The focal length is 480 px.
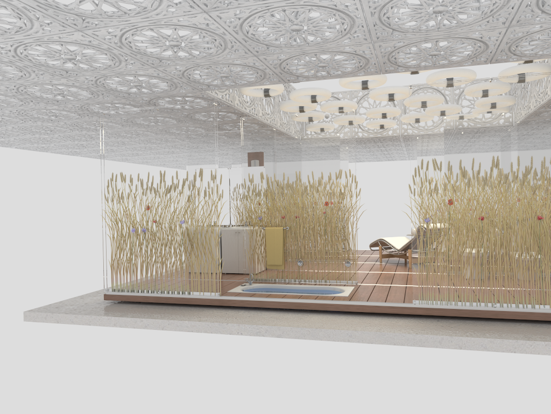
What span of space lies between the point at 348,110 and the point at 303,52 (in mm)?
2325

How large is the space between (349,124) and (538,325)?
11.8ft

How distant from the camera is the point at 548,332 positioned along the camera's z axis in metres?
4.99

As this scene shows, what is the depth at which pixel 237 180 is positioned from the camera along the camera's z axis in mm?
8942

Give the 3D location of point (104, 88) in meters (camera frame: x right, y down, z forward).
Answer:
(-2.25, -1.56, 6.26)

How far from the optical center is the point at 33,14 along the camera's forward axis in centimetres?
383

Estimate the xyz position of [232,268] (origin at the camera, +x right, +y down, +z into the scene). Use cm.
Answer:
(-75, 109, 841)

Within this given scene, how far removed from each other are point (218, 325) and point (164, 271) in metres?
1.38

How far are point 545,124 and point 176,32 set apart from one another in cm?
403

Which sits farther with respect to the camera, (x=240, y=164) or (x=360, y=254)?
(x=360, y=254)

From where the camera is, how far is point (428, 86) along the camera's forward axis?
5.59 metres

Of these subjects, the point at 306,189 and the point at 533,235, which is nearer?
the point at 533,235

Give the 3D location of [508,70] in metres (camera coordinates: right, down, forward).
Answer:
(3.33, -1.95, 6.82)

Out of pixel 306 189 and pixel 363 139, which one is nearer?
pixel 306 189

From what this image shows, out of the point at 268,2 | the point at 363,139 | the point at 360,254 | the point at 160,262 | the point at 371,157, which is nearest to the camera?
the point at 268,2

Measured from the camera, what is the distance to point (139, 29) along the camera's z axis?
420 cm

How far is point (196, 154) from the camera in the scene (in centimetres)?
646

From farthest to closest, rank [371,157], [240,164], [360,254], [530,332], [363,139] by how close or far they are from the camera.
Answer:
[371,157]
[363,139]
[360,254]
[240,164]
[530,332]

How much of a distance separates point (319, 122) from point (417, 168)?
2059 mm

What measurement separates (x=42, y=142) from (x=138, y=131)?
19.7ft

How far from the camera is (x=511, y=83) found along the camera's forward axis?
5.33m

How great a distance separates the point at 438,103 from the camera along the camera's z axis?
18.2 ft

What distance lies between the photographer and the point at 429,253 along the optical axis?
5.61m
